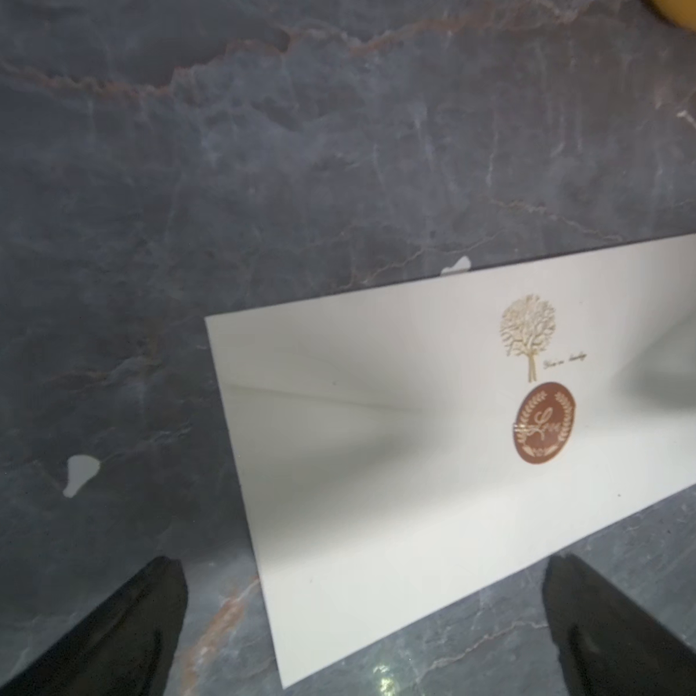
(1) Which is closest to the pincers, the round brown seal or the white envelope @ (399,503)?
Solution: the white envelope
